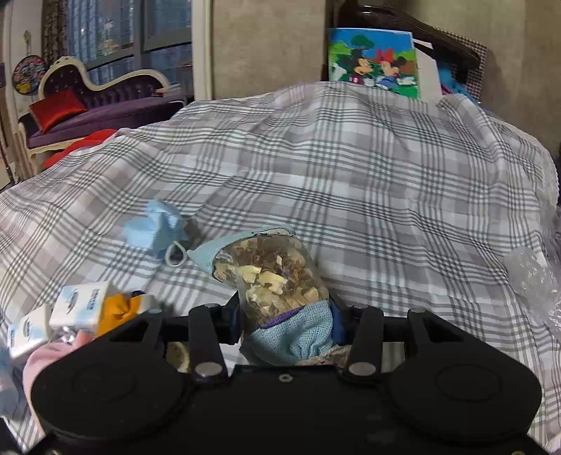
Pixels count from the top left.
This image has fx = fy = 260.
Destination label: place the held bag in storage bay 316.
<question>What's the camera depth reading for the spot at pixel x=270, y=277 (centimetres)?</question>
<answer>12</answer>
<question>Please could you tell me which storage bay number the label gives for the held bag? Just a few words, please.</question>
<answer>Bay 316</answer>
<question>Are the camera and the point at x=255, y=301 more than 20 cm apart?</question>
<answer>No</answer>
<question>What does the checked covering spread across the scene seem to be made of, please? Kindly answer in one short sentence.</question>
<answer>It seems to be made of woven fabric.</answer>
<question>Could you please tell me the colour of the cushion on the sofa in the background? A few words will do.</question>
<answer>Red</answer>
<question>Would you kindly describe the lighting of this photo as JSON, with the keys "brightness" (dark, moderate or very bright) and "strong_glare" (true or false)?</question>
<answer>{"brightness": "moderate", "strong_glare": false}</answer>
